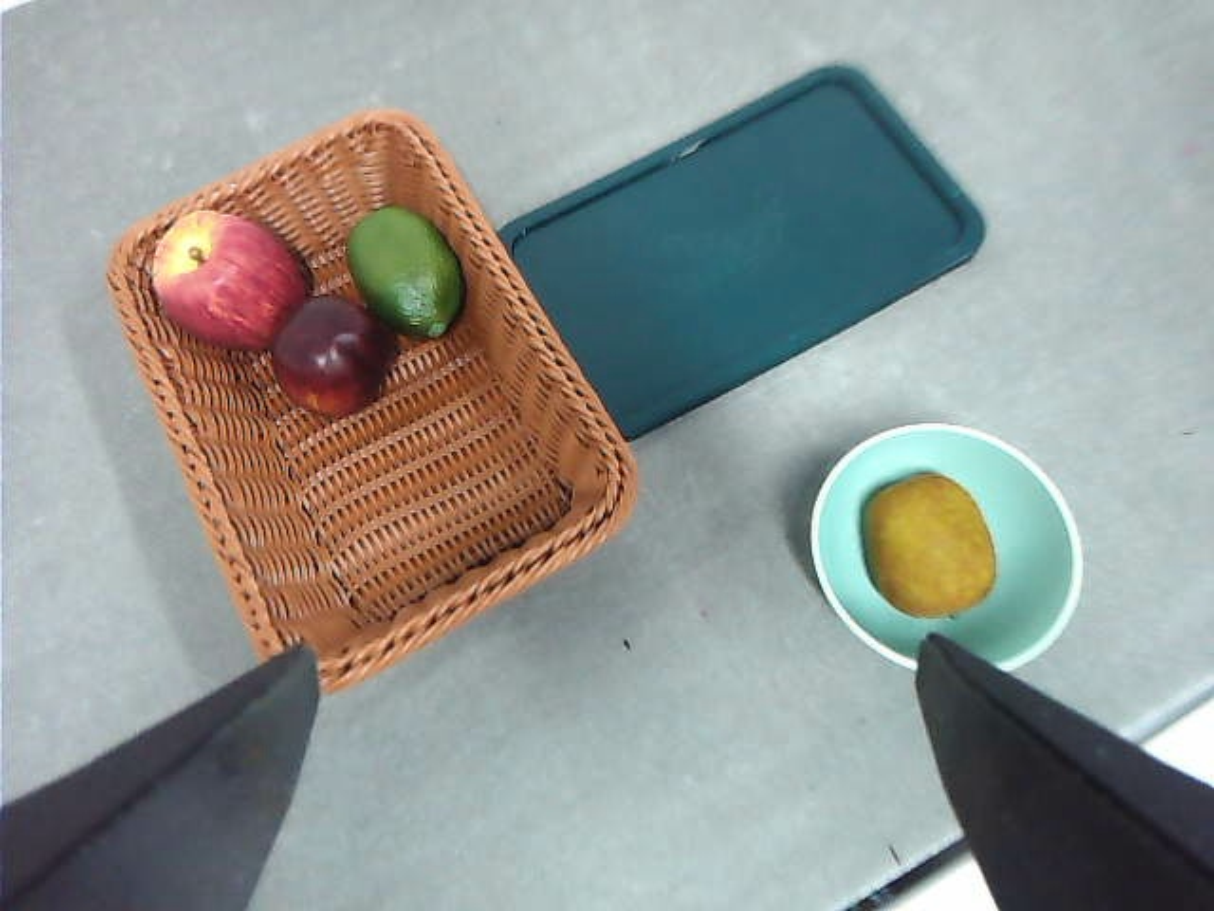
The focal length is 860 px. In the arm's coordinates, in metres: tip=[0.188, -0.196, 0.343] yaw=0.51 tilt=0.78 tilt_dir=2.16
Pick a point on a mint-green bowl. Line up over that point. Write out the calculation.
Mint-green bowl: at (1017, 621)
Spot straight below the gripper: (674, 787)
Offset right in the image ≈ 0.166 m
Offset up in the image ≈ 0.072 m
Image right, in the arm's axes = (cos(yaw), sin(yaw)) = (cos(0.51), sin(0.51)) = (0.873, 0.488)
Image up, in the arm's axes = (-sin(yaw), cos(yaw)) = (-0.488, 0.873)
Move = offset right · image right + offset up · image up = 0.166 · (0.873, 0.488) + 0.072 · (-0.488, 0.873) = (0.110, 0.144) m
Target = tip + move = (0.188, -0.196) + (0.110, 0.144) = (0.298, -0.052) m
Length of the move = √(0.110² + 0.144²) = 0.181 m
Lined up already (within 0.02 m)? 0.181 ≥ 0.02, so no
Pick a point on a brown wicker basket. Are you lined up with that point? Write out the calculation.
Brown wicker basket: at (368, 530)
Spot straight below the gripper: (674, 787)
Offset right in the image ≈ -0.162 m
Offset up in the image ≈ 0.131 m
Image right, in the arm's axes = (cos(yaw), sin(yaw)) = (cos(0.51), sin(0.51)) = (0.873, 0.488)
Image up, in the arm's axes = (-sin(yaw), cos(yaw)) = (-0.488, 0.873)
Move = offset right · image right + offset up · image up = -0.162 · (0.873, 0.488) + 0.131 · (-0.488, 0.873) = (-0.205, 0.035) m
Target = tip + move = (0.188, -0.196) + (-0.205, 0.035) = (-0.017, -0.161) m
Length of the move = √((-0.205)² + 0.035²) = 0.208 m
Lined up (within 0.02 m)? 0.208 ≥ 0.02, so no
